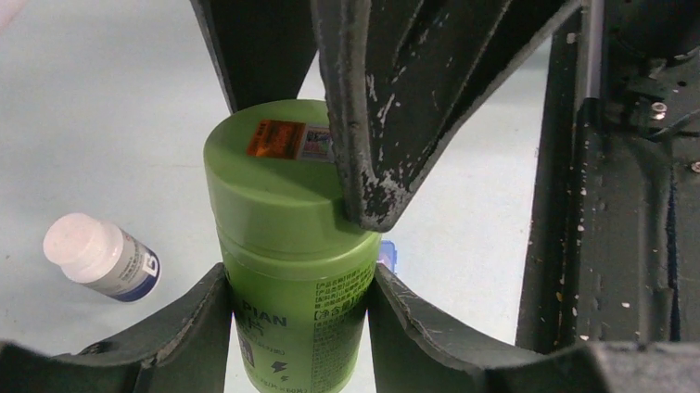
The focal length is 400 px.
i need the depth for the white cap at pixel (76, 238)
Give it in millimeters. Close to 275 millimeters.
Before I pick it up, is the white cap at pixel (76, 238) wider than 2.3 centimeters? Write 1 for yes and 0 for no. 1
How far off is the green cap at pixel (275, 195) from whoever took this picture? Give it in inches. Around 3.5 inches.
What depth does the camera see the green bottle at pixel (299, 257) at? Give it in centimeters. About 9.6 centimeters from the camera.
